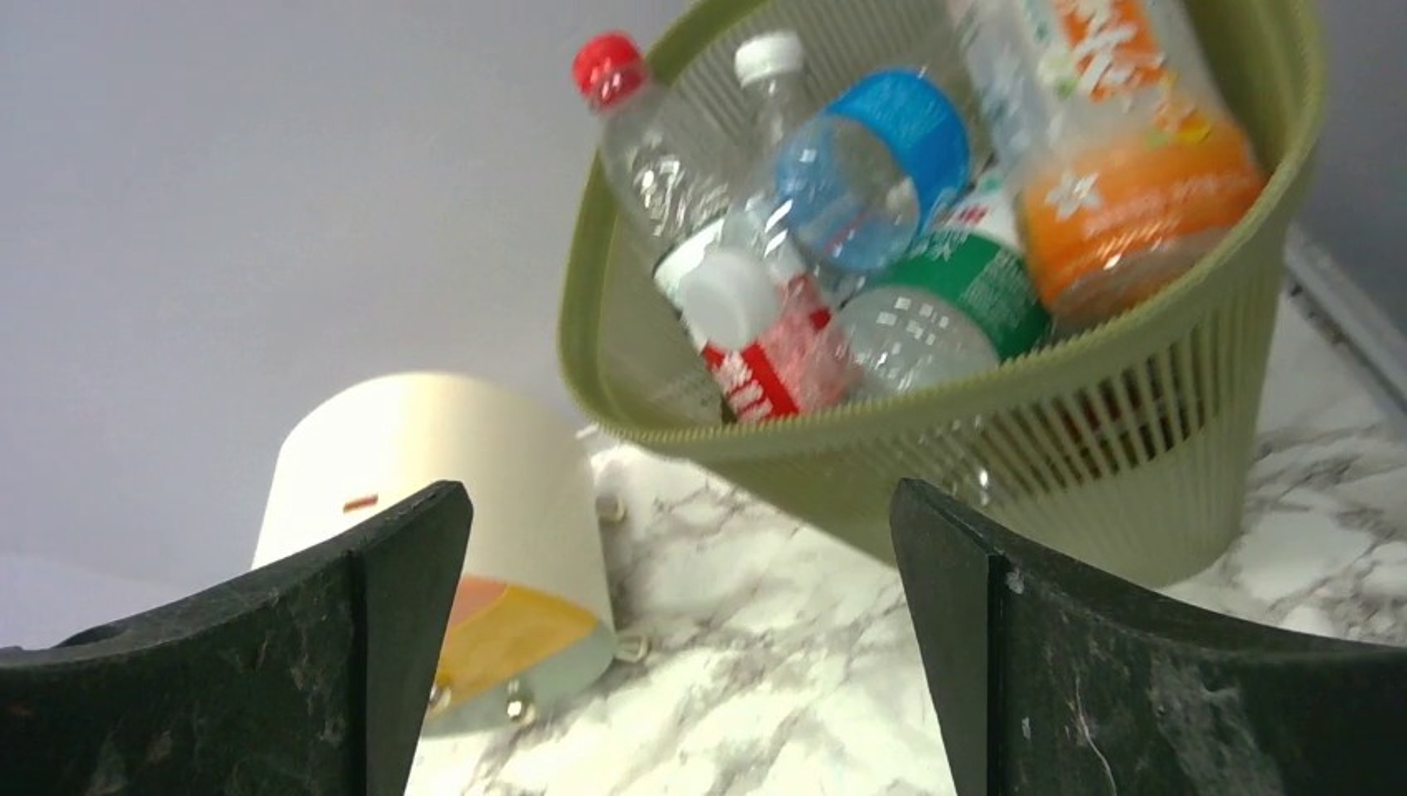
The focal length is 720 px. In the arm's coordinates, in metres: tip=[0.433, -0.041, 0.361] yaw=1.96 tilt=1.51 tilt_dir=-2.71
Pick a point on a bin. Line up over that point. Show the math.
Bin: pixel (1092, 440)
Where the gripper would land: (1057, 742)
Gap right in the image: about 0.075 m
Gap up in the image: about 0.043 m
Image right, in the arm's axes = (cos(yaw), sin(yaw)) = (cos(1.96), sin(1.96)) = (-0.379, 0.925)
Image up, in the arm's axes = (-sin(yaw), cos(yaw)) = (-0.925, -0.379)
Move = gap right * image right + gap up * image up = 0.075 * (-0.379, 0.925) + 0.043 * (-0.925, -0.379) = (-0.068, 0.053) m
Goal = tip + move = (0.433, -0.041) + (-0.068, 0.053) = (0.365, 0.012) m
Distance to move = sqrt((-0.068)^2 + 0.053^2) = 0.086 m
Already lined up (within 0.02 m)? 0.086 >= 0.02, so no
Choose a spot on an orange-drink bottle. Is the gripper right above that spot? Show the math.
Orange-drink bottle: pixel (1135, 174)
Where the gripper would land: (1057, 742)
Gap right in the image: about 0.109 m
Gap up in the image: about 0.088 m
Image right, in the arm's axes = (cos(yaw), sin(yaw)) = (cos(1.96), sin(1.96)) = (-0.379, 0.925)
Image up, in the arm's axes = (-sin(yaw), cos(yaw)) = (-0.925, -0.379)
Move = gap right * image right + gap up * image up = 0.109 * (-0.379, 0.925) + 0.088 * (-0.925, -0.379) = (-0.123, 0.067) m
Goal = tip + move = (0.433, -0.041) + (-0.123, 0.067) = (0.310, 0.026) m
Distance to move = sqrt((-0.123)^2 + 0.067^2) = 0.140 m
Lined up (within 0.02 m)? 0.140 >= 0.02, so no
